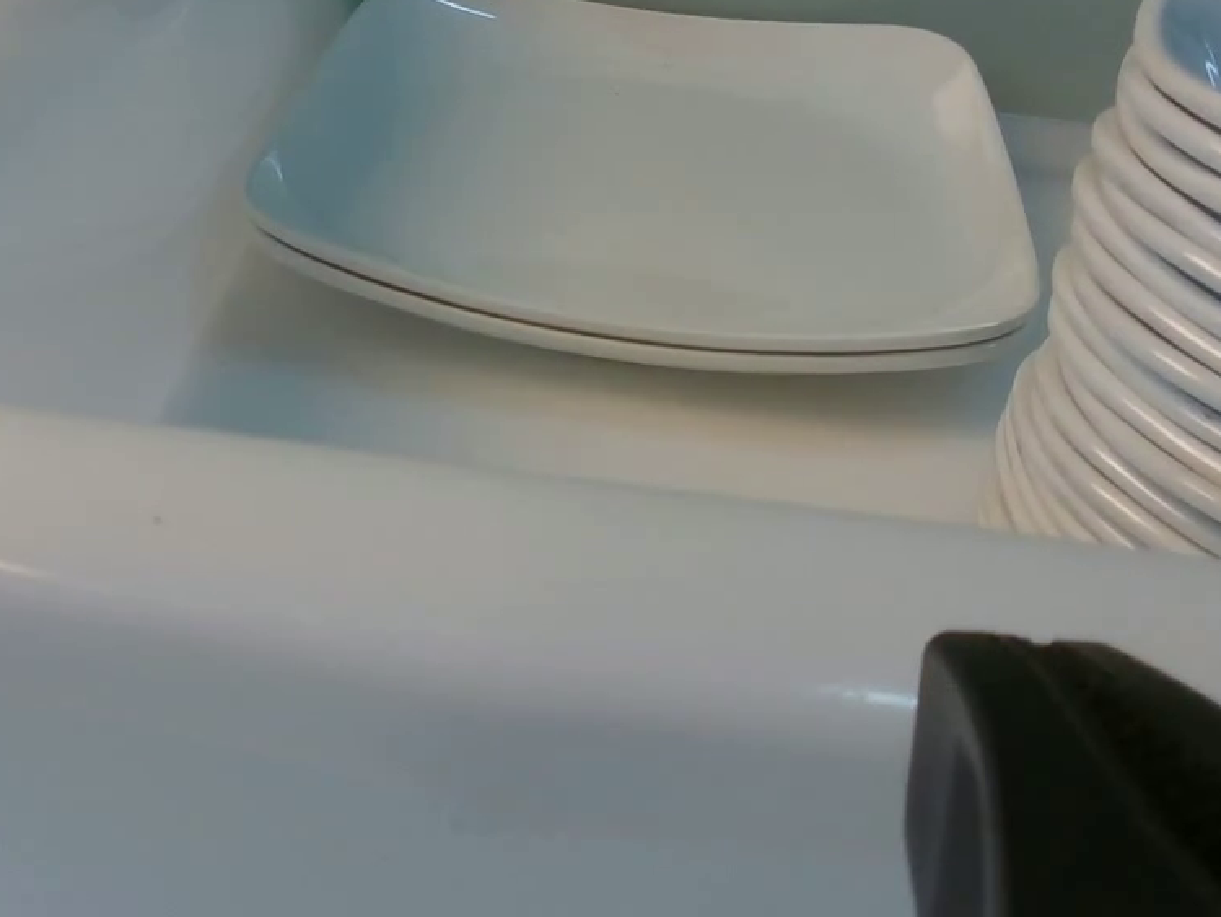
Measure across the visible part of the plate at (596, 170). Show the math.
Real size ~ 24.6 cm
Edges: (280, 128), (1023, 214)
Size in pixels = sqrt((1023 - 280)**2 + (214 - 128)**2) = 748 px
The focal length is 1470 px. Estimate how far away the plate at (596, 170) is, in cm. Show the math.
Distance = focal length * real size / size in pixels = 1470 * 24.6 / 748 = 48.3 cm
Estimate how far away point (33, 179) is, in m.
0.323
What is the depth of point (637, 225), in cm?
48.9
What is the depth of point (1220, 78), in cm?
29.3
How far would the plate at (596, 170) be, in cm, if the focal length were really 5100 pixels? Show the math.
Distance = focal length * real size / size in pixels = 5100 * 24.6 / 748 = 167.7 cm
